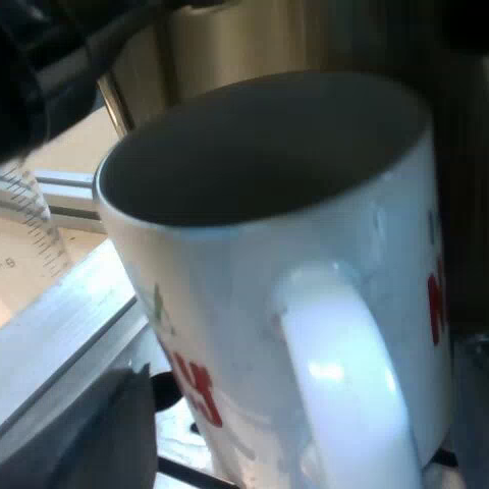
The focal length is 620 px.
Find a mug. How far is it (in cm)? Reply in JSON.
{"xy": [231, 249], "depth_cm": 11.9}
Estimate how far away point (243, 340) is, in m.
0.132
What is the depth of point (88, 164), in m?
0.542
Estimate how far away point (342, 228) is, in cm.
11.8
